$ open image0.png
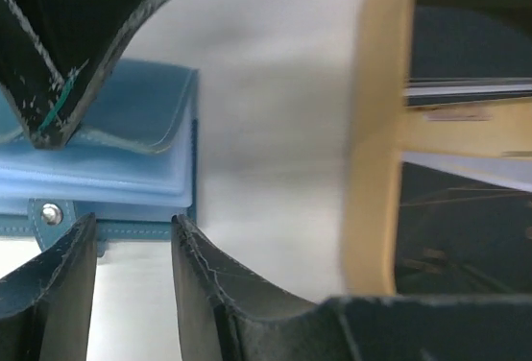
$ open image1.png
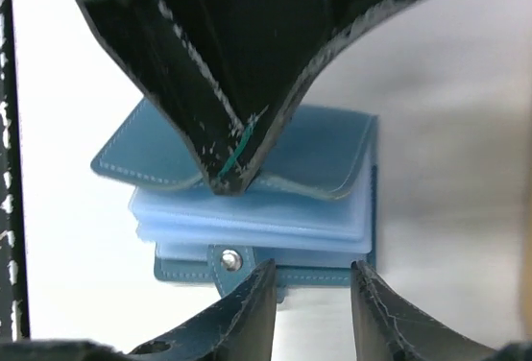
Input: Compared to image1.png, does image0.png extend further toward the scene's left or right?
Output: right
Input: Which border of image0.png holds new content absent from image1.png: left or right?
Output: right
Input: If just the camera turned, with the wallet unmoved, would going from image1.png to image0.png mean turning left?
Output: no
